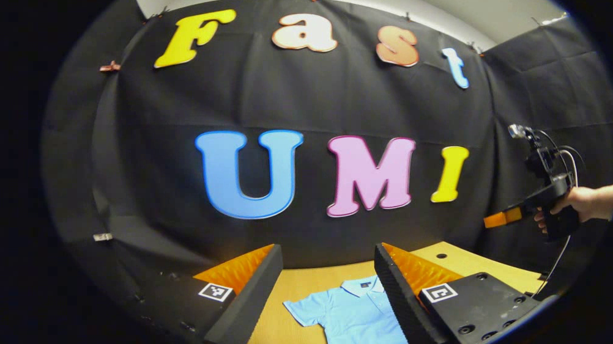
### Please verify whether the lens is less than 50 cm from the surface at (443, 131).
No

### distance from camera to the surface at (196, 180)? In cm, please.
55.1 cm

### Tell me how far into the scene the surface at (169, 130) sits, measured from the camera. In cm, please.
50.1 cm

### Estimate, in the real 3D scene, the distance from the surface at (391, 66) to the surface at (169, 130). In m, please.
0.847 m

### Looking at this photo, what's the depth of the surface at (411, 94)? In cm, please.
62.5 cm

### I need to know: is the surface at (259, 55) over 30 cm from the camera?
Yes

